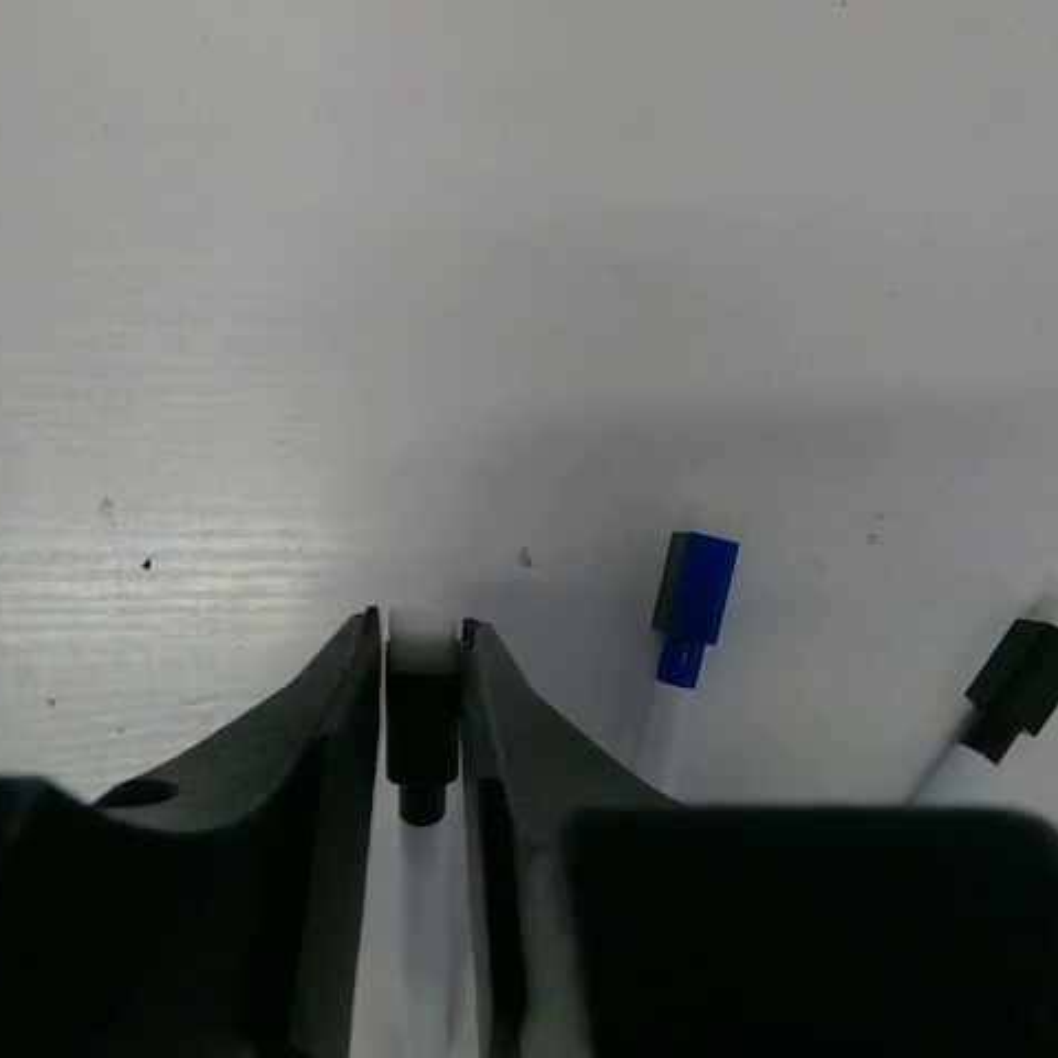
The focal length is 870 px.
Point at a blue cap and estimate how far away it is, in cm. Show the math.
Position in the image: (697, 574)
Endpoints: (674, 685), (706, 536)
Span in the image = √((706 - 674)² + (685 - 536)²) = 152 px
Real span ≈ 3.3 cm
Depth = focal length × real span / span in the image = 870 × 3.3 / 152 = 18.9 cm
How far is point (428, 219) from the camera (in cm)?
19.1
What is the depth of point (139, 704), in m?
0.186
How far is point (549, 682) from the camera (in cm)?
19.1
